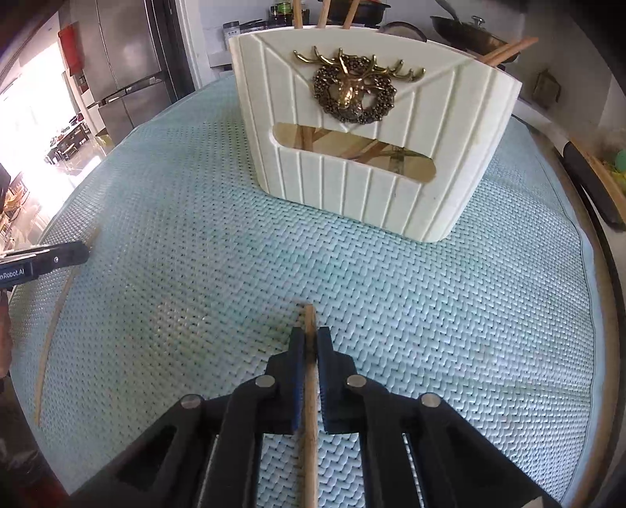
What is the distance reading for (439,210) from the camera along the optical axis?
125mm

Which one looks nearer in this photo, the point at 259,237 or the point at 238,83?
the point at 238,83

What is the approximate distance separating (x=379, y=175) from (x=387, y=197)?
0.053 feet

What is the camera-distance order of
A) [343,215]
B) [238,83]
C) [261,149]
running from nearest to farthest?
[238,83]
[261,149]
[343,215]

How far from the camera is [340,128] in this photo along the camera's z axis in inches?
4.20

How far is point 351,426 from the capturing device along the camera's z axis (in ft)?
0.208

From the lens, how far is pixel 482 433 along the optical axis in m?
0.088

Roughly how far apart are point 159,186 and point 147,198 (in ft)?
0.062

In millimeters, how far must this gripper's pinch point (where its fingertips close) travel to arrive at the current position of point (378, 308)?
42

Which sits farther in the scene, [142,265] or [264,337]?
[142,265]

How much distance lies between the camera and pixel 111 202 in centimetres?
20.5

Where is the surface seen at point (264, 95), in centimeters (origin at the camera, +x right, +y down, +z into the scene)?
(-2.4, -9.6, 10.5)

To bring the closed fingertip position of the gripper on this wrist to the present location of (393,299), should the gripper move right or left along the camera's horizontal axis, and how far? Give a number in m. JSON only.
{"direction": "right", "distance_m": 0.049}

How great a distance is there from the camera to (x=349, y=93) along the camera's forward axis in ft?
0.285

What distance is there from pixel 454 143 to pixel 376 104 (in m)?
0.041

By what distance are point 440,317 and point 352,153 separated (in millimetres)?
109

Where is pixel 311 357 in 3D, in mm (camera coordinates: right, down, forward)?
(1, 44, 116)

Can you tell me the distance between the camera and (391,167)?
4.65 inches

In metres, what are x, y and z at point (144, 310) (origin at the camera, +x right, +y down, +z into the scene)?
(-0.114, 0.028, 0.136)

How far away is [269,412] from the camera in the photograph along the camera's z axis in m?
0.065

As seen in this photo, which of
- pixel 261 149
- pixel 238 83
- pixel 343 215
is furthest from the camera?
pixel 343 215

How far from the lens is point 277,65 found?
86mm

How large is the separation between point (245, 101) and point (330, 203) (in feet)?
0.292

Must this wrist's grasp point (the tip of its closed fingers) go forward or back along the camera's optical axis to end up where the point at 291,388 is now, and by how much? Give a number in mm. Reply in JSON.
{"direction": "back", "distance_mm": 55}

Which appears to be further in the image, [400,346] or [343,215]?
[343,215]

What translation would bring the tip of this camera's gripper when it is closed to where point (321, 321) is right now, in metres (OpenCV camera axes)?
(0.005, -0.008, 0.002)
